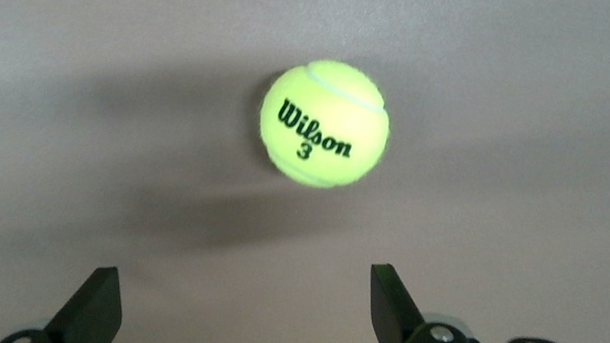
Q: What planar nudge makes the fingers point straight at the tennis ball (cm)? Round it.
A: 4 cm to the right and 6 cm up
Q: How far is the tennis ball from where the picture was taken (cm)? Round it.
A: 21 cm
